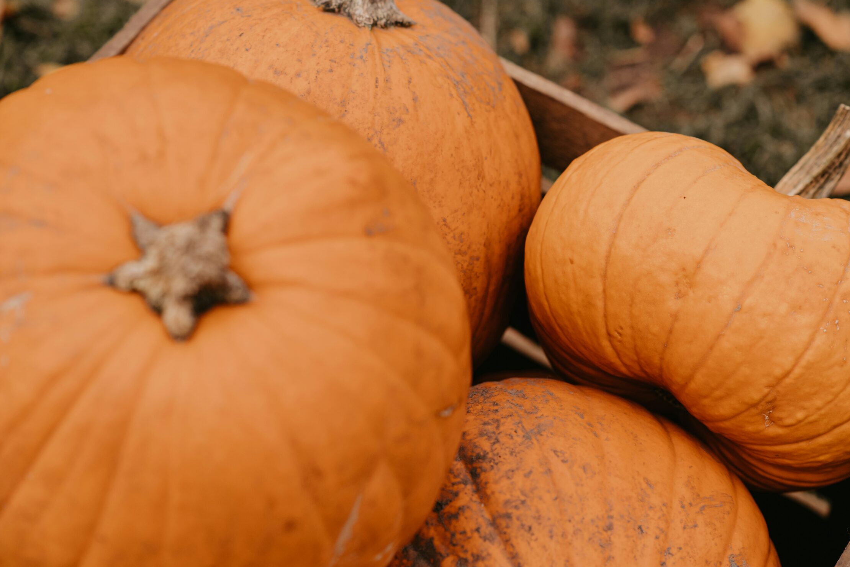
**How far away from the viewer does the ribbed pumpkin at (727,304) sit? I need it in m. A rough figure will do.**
Roughly 0.49 m.

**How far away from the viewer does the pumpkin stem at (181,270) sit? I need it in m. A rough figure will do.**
Roughly 0.38 m.

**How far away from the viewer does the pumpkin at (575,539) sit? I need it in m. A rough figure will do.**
Roughly 0.49 m.

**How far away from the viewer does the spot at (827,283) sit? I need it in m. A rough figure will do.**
Roughly 0.49 m.

